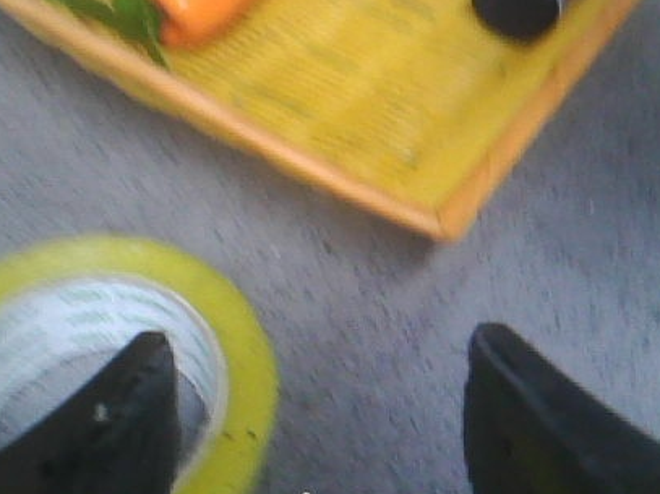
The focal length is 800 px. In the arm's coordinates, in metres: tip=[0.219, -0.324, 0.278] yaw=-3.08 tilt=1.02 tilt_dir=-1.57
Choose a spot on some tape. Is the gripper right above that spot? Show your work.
Tape: at (4, 347)
Spot straight below the gripper: below the picture
Error right in the picture ≈ -0.084 m
Error up in the picture ≈ 0.077 m
Picture right, in the arm's axes = (cos(yaw), sin(yaw)) = (cos(-3.08), sin(-3.08)) = (-0.998, -0.062)
Picture up, in the arm's axes = (-sin(yaw), cos(yaw)) = (0.062, -0.998)
Move = error right × picture right + error up × picture up = -0.084 × (-0.998, -0.062) + 0.077 × (0.062, -0.998) = (0.089, -0.072) m
Target = tip + move = (0.219, -0.324) + (0.089, -0.072) = (0.308, -0.396) m
Distance to move = √(0.089² + (-0.072)²) = 0.114 m
Lined up (within 0.02 m)? 0.114 ≥ 0.02, so no
